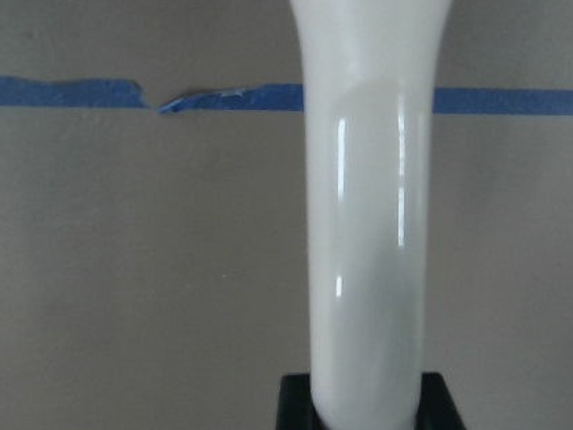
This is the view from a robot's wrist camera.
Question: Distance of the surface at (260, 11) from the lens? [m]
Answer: About 0.196 meters

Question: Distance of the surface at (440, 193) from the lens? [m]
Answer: About 0.241 meters

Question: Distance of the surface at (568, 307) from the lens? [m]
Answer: About 0.284 meters

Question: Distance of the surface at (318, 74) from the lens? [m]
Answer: About 0.110 meters

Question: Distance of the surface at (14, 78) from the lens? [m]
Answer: About 0.201 meters

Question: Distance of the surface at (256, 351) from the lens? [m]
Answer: About 0.280 meters

